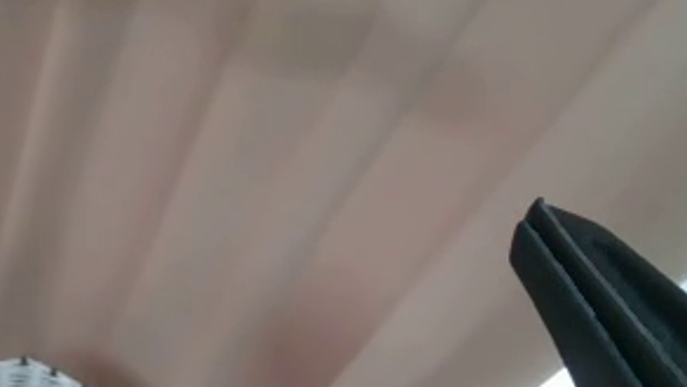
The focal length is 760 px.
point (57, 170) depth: 717 mm.
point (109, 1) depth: 605 mm.
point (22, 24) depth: 607 mm.
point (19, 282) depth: 813 mm.
